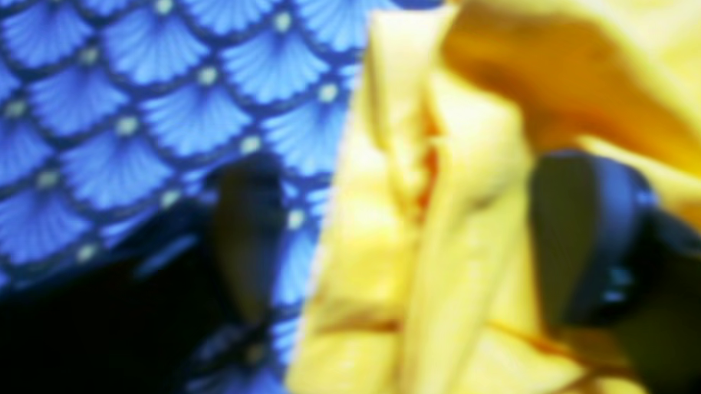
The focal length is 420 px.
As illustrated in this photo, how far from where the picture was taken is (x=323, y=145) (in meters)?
0.12

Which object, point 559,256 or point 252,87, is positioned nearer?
point 559,256

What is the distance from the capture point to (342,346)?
0.354ft

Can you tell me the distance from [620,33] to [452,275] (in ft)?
0.20

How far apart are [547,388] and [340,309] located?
2.16 inches

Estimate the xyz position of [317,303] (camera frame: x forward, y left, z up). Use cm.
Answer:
(10.9, 0.8, -2.8)

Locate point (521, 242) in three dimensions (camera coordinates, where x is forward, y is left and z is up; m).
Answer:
(0.093, -0.040, -0.011)

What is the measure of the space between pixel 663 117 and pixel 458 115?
45mm

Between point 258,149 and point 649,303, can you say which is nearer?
point 649,303

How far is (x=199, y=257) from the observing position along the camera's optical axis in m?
0.08

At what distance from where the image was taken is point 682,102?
81 mm

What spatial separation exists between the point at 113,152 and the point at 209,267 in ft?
0.24

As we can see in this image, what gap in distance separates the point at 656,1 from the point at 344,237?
94 millimetres

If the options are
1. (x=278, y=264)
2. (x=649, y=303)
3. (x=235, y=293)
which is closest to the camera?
(x=649, y=303)

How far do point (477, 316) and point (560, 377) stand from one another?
0.099 ft

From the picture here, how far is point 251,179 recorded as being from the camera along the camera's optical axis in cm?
9.3

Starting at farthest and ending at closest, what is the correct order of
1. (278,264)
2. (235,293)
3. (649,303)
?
1. (278,264)
2. (235,293)
3. (649,303)

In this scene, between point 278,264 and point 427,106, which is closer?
point 427,106

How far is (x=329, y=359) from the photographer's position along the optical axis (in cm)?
10.8

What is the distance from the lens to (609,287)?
67mm

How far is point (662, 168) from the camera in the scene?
8.6 cm

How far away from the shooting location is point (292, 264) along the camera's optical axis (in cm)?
12.1

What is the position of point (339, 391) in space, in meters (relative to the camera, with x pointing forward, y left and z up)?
(0.106, 0.003, -0.050)
